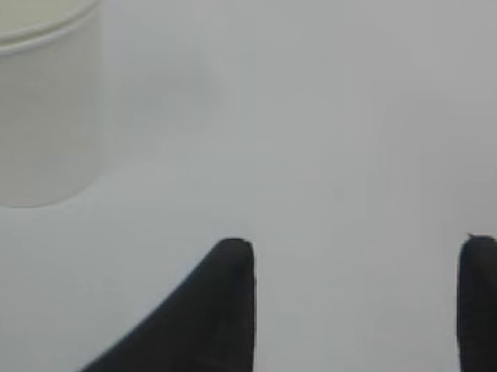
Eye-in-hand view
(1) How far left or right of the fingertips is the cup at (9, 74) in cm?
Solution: 11.7 left
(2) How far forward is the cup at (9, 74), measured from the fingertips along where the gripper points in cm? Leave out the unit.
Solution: 12.1
